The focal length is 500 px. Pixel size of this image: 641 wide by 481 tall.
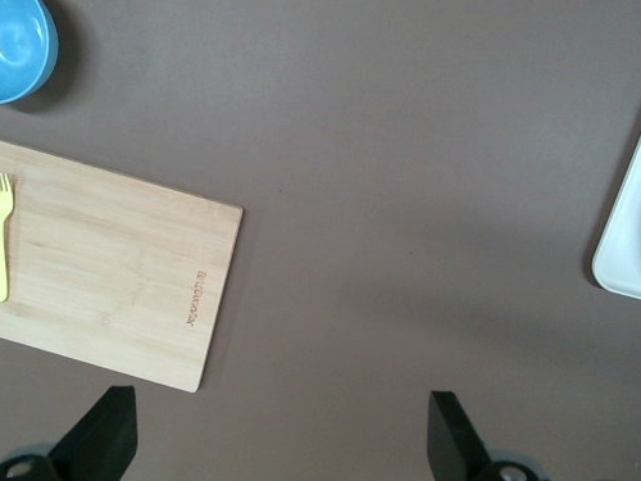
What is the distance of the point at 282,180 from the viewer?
0.564 metres

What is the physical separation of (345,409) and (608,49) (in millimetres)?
507

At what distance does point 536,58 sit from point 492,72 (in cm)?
4.8

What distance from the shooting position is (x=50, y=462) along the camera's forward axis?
0.108 meters

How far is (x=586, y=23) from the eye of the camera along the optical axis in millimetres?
521

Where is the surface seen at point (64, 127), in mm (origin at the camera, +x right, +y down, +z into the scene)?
(-292, -129, 557)

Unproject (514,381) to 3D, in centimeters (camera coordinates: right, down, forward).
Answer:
(23.6, 17.1, 60.7)

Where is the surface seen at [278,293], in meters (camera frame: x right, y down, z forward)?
(-0.050, 0.062, 0.593)

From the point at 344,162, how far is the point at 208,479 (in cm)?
44.3

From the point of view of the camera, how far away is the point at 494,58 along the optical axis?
531mm

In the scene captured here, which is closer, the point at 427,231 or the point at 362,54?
the point at 362,54

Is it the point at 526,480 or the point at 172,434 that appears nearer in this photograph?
the point at 526,480

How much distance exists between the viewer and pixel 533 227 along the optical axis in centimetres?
56.9

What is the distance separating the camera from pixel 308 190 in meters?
0.566

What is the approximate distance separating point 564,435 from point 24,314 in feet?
2.224

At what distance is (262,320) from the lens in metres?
0.600

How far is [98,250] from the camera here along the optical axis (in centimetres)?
57.4

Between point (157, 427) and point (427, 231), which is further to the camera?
point (157, 427)

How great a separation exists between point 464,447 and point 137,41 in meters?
0.548

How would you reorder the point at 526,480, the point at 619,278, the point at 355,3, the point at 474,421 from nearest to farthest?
the point at 526,480
the point at 355,3
the point at 619,278
the point at 474,421

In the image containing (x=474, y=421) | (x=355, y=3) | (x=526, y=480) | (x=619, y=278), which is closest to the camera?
(x=526, y=480)

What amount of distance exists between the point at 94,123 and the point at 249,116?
178 millimetres

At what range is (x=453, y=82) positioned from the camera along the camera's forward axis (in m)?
0.537
